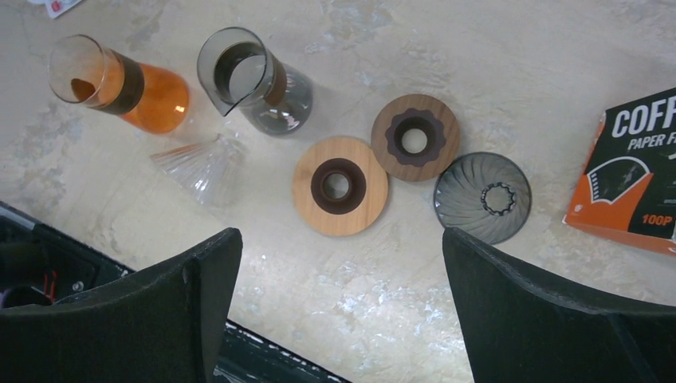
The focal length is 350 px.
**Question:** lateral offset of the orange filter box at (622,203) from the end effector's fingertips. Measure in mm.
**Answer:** 251 millimeters to the right or so.

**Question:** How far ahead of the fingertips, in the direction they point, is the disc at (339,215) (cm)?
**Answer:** About 16.5 centimeters, forward only.

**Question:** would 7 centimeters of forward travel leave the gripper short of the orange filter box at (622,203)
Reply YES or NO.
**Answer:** YES

